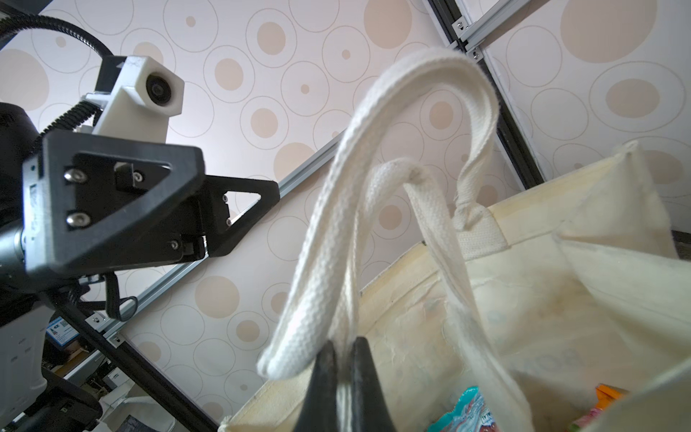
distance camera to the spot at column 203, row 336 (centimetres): 59.9
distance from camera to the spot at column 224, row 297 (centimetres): 58.7
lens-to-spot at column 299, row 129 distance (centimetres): 53.7
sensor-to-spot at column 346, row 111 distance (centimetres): 53.9
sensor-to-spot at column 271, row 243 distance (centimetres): 57.4
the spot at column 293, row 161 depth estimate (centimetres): 54.8
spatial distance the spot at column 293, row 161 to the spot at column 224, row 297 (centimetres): 35.2
